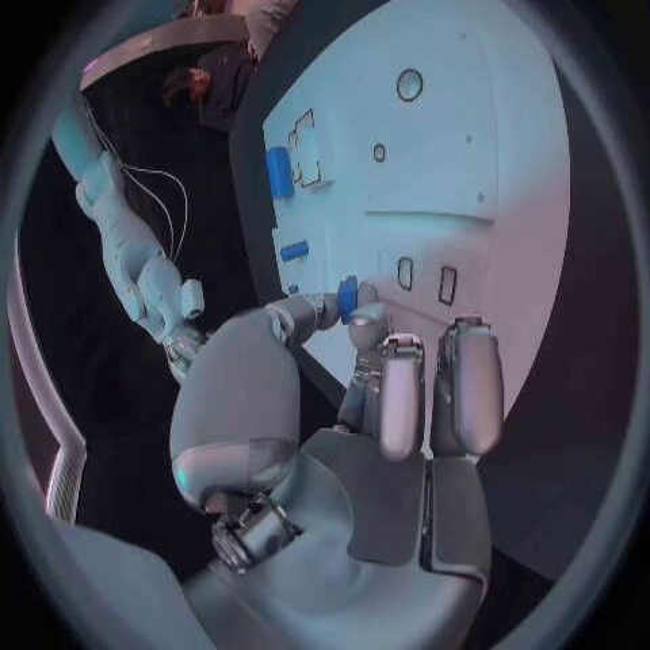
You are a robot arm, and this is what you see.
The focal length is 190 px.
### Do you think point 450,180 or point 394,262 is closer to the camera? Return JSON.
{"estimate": "point 450,180"}

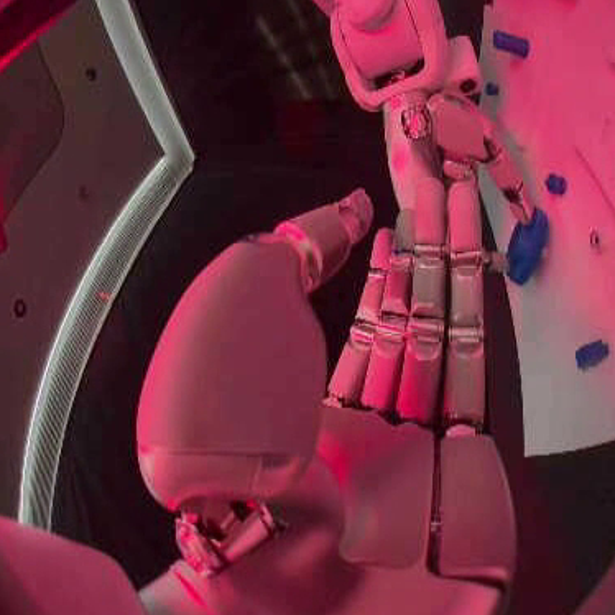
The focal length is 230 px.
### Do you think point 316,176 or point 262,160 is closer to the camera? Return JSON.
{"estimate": "point 316,176"}

